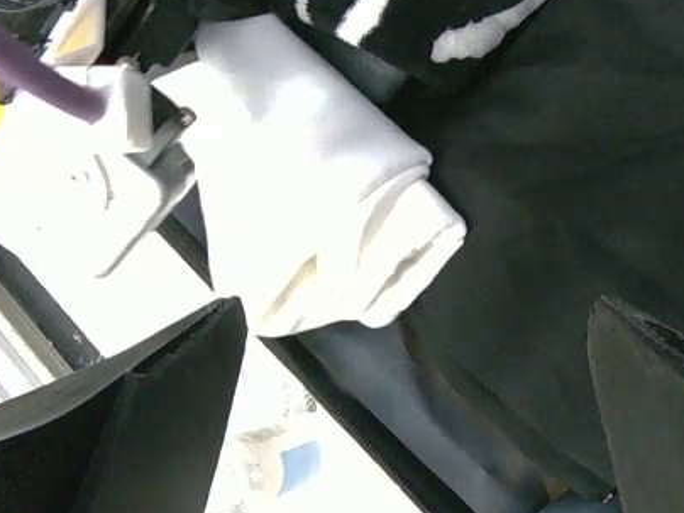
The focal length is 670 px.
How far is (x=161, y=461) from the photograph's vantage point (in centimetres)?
10.6

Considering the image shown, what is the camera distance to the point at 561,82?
0.866 ft

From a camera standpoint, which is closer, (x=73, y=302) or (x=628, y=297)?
(x=628, y=297)

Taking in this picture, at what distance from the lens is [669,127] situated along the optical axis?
0.758 feet

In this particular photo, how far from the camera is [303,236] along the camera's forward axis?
0.940ft

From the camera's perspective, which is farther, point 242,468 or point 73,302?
point 73,302

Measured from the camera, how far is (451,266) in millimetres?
289

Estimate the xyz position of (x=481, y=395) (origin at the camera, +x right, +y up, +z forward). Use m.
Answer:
(0.057, -0.056, 0.268)

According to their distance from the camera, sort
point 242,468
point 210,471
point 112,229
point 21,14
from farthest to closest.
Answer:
point 242,468 → point 21,14 → point 112,229 → point 210,471

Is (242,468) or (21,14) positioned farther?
(242,468)

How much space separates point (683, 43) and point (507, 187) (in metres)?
0.087

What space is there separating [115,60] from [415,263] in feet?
0.476

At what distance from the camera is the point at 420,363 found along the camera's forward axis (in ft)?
0.983

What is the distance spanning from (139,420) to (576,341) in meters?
0.185

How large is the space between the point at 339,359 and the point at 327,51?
142 millimetres

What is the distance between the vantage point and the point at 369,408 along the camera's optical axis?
0.286m

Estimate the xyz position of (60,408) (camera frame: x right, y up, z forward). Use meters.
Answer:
(-0.035, -0.019, 0.089)

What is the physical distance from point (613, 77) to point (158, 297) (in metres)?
0.344

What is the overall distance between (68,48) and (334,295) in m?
0.150

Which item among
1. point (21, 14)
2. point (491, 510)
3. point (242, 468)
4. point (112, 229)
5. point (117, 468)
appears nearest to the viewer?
point (117, 468)

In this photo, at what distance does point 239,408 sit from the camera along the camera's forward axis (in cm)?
44.5

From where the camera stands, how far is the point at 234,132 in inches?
11.36

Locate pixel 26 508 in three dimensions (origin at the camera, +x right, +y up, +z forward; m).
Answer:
(-0.032, -0.026, 0.073)
